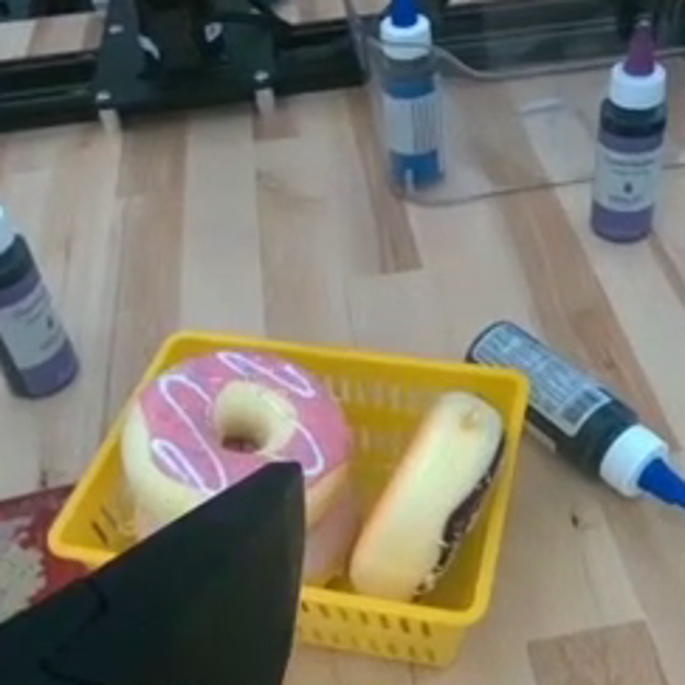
In which direction, leftward or rightward from the camera, would a sideways sweep of the cream-coloured long pastry bring it into contact with the pink frosted donut?
leftward
Looking from the camera, where would a wedge on the pink frosted donut stop it from drifting sideways into the cream-coloured long pastry, right or left?
right
